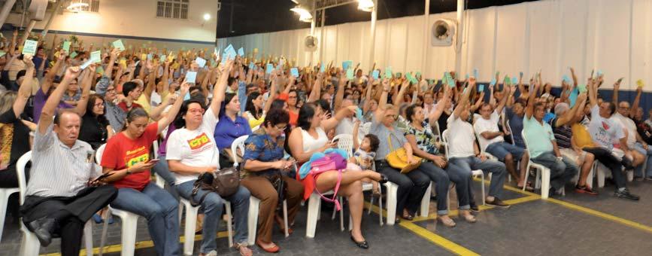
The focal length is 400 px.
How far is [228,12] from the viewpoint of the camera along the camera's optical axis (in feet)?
55.0

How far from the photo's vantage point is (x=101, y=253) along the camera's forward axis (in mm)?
2840

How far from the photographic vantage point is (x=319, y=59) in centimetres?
1522

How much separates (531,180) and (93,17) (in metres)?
15.6

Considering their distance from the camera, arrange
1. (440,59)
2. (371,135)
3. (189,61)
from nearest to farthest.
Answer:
(371,135) < (189,61) < (440,59)

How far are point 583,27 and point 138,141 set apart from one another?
9689mm

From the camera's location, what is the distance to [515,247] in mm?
3494

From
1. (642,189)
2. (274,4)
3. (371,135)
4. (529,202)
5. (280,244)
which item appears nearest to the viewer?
(280,244)

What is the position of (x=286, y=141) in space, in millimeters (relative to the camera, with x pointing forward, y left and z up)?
(3660, 360, -119)

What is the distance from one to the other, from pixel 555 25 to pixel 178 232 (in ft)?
32.0

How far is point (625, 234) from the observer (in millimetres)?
3951

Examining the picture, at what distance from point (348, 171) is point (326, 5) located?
449 inches

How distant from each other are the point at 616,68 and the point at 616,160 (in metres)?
4.13

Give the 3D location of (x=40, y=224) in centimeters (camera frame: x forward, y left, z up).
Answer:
(227, 159, -54)

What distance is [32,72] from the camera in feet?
10.6

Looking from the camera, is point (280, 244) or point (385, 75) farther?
point (385, 75)

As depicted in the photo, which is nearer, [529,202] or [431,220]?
[431,220]

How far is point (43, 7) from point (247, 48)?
9521 millimetres

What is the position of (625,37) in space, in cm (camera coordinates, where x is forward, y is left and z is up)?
(851, -629, 190)

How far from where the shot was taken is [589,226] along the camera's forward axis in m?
4.14

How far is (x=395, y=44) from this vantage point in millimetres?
13039

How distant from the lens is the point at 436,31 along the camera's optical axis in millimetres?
10125

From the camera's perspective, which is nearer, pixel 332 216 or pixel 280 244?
pixel 280 244
